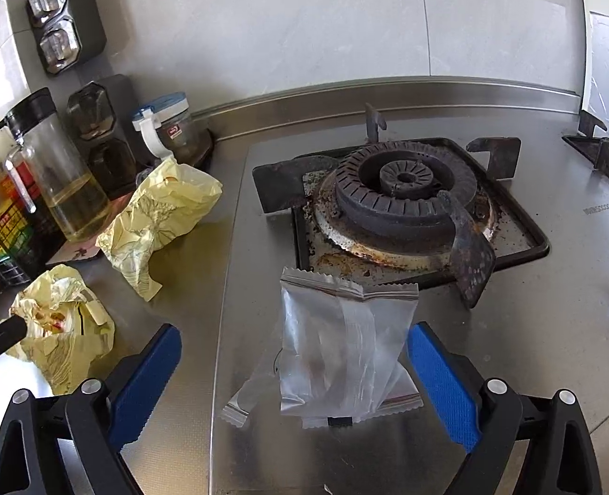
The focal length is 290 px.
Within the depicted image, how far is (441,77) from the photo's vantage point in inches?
15.77

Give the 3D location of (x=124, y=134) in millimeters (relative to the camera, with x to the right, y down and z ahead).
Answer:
(-258, -165, 336)

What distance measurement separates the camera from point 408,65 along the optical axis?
1.287 feet

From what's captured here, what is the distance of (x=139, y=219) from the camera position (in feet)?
0.644

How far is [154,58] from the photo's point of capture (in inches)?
13.49

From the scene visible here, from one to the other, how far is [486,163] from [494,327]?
0.185 metres

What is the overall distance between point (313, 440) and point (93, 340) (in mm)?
155

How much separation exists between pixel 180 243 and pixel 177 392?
0.474 feet

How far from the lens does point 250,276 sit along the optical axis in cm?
19.5

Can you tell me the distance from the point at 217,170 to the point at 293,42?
23.6 centimetres

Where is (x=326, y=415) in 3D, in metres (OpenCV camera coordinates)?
(0.011, 0.075, 0.114)

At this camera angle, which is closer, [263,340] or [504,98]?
[263,340]

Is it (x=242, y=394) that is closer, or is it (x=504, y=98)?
(x=242, y=394)

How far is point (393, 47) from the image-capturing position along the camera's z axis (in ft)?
1.221

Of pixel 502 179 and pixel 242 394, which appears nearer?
pixel 242 394

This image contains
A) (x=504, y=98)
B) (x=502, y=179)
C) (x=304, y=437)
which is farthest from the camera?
(x=504, y=98)

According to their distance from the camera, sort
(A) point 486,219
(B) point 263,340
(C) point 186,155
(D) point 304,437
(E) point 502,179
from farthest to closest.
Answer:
1. (C) point 186,155
2. (E) point 502,179
3. (A) point 486,219
4. (B) point 263,340
5. (D) point 304,437

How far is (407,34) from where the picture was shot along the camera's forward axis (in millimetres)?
355

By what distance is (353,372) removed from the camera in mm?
112

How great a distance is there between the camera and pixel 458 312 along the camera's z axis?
0.479 feet

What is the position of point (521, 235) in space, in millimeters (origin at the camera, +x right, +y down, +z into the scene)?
(170, -9, 179)

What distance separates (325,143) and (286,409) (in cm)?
29.5

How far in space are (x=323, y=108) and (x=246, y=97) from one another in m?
0.126
